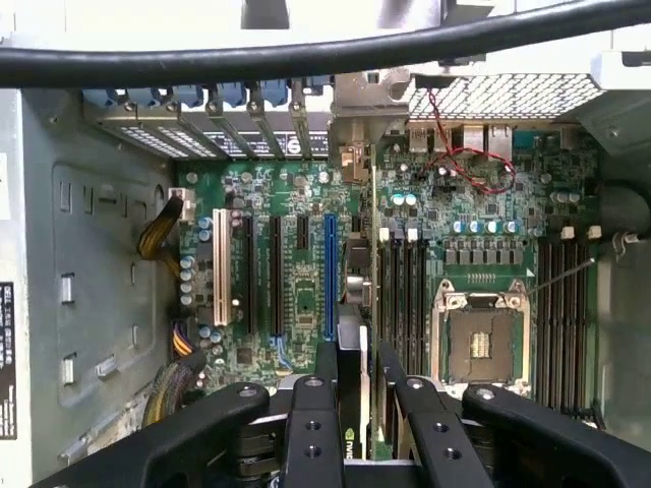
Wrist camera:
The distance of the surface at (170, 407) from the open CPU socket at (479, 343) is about 222 mm.
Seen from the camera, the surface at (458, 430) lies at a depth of 84 mm.
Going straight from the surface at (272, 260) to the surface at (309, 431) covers 222 mm.
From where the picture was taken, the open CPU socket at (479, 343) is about 306 mm away.
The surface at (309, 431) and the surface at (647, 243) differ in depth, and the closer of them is the surface at (309, 431).
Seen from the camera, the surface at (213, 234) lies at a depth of 293 mm.
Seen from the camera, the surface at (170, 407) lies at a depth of 226 mm.
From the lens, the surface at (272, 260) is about 301 mm away.
